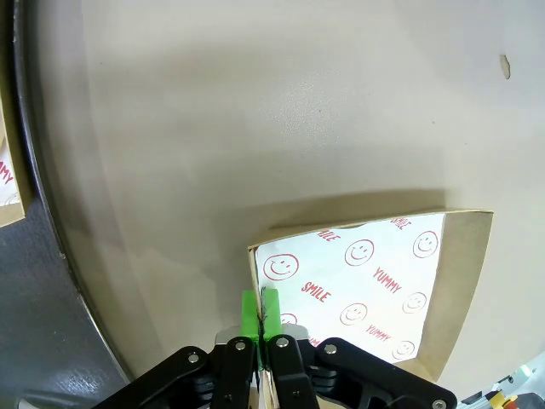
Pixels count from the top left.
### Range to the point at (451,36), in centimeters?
Depth: 12.6 centimeters.

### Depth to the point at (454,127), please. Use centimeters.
Maybe 14.5 centimeters.

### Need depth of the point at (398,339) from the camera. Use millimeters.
190 millimeters.

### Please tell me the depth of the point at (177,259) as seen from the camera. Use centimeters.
Its depth is about 15.4 centimeters.

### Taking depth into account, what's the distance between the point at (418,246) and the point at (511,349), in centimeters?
Around 23.9 centimeters, point to point.

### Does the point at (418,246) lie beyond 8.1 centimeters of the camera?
Yes

